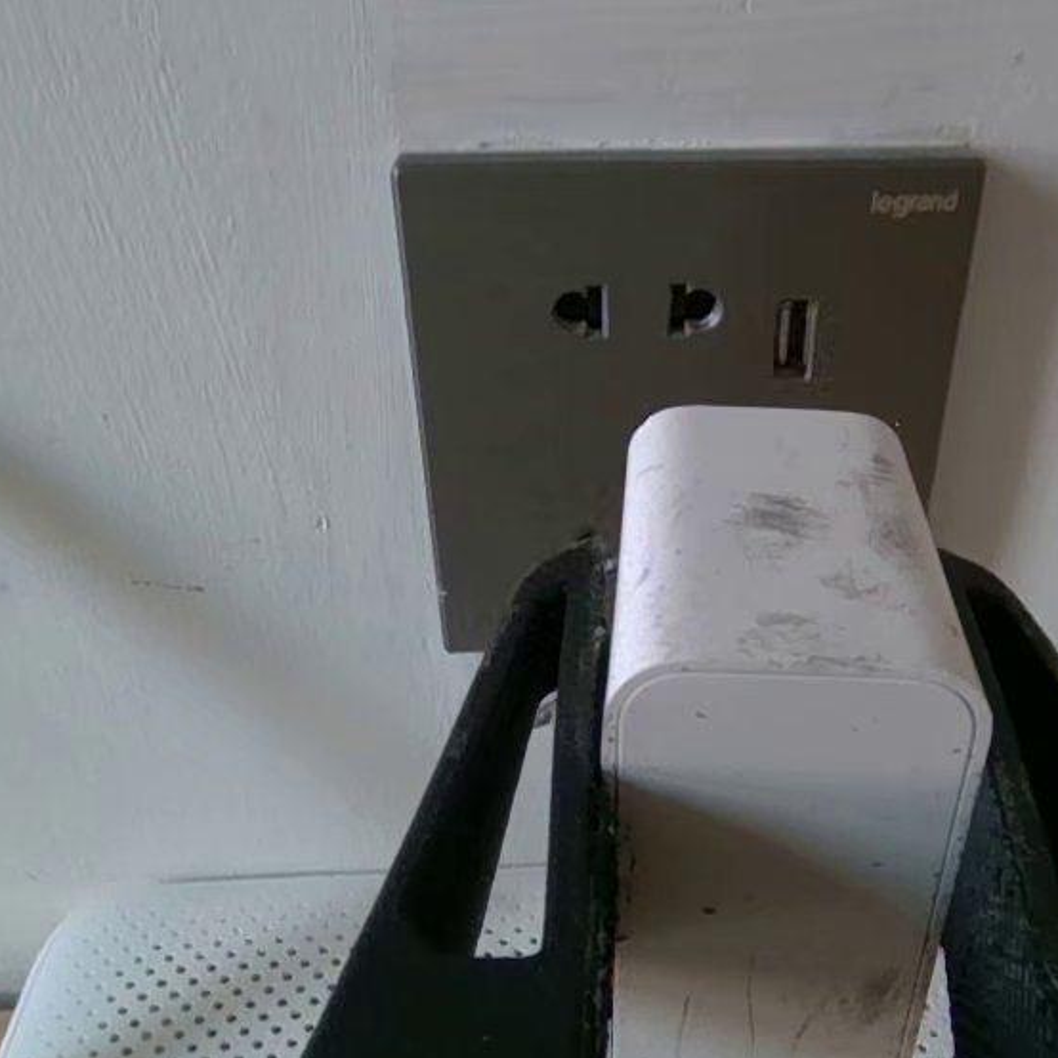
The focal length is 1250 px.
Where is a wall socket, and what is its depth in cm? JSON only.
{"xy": [497, 394], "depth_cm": 20.3}
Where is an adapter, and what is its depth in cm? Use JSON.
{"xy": [797, 778], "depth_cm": 9.6}
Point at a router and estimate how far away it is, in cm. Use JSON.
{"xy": [134, 1026], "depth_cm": 23.8}
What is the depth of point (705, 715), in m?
0.093
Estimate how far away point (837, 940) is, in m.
0.106
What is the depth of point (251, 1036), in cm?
23.5
